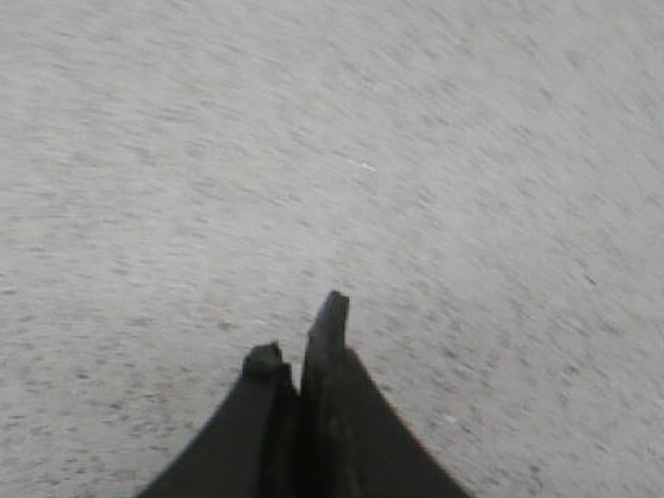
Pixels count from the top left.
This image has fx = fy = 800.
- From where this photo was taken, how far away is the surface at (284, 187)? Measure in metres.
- 0.343 metres
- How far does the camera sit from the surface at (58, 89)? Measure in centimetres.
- 35.7 centimetres
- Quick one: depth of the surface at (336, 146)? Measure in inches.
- 13.8 inches
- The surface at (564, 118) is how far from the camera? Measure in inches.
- 14.1 inches
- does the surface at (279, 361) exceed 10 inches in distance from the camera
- nope
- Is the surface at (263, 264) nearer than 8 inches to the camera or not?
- nope
